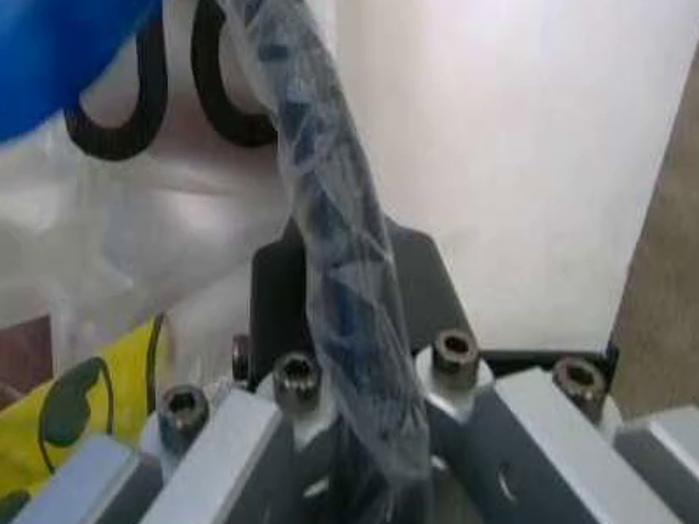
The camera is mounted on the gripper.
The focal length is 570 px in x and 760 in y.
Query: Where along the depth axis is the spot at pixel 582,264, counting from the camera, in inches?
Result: 23.3 in.
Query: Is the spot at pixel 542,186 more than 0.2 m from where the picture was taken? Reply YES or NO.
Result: YES
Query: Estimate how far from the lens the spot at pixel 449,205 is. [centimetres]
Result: 54.6 cm from the camera.
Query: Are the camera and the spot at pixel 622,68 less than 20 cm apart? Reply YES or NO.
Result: NO
